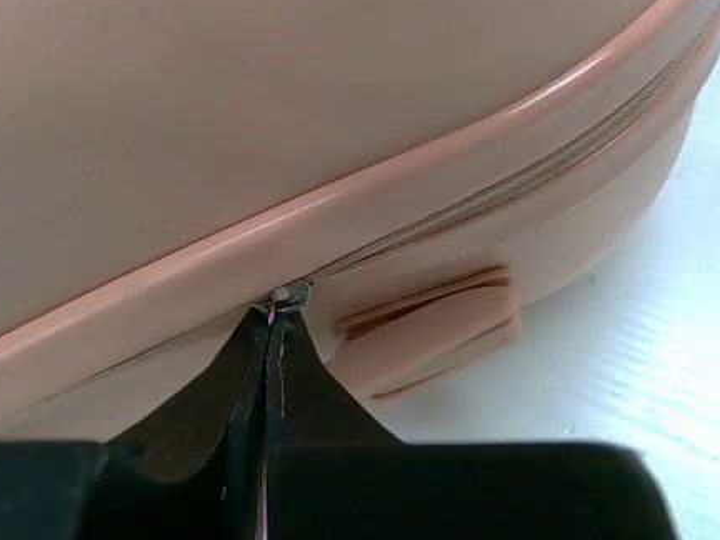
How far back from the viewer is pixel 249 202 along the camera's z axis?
4.35 inches

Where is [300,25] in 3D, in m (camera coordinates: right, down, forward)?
(-0.009, -0.035, 0.093)

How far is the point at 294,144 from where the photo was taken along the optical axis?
10.5cm

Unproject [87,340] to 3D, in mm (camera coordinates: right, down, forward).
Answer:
(-49, 13, 116)

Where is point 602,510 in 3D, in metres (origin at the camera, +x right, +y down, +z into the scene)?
(0.011, 0.011, 0.033)

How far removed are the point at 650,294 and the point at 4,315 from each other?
0.200m

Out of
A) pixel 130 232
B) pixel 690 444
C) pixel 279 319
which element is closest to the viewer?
pixel 130 232

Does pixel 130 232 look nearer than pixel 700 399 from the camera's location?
Yes

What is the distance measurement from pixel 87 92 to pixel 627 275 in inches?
7.73

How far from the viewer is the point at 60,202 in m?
0.102

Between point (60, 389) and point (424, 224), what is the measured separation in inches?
2.98

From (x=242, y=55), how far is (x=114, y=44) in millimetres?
18

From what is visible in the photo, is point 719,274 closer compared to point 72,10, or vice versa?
point 72,10

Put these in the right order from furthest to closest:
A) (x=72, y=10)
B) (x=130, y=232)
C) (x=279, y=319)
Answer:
(x=279, y=319)
(x=130, y=232)
(x=72, y=10)

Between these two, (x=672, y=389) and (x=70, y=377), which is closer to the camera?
(x=70, y=377)

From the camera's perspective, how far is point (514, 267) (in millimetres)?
165

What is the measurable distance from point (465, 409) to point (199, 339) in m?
0.127

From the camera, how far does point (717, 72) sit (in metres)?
0.256

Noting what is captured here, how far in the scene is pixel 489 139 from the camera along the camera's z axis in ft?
0.359

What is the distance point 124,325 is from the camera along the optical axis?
0.116 metres

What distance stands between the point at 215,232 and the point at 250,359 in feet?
0.074

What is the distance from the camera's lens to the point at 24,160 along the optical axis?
0.096 meters

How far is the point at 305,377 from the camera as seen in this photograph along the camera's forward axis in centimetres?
10.1
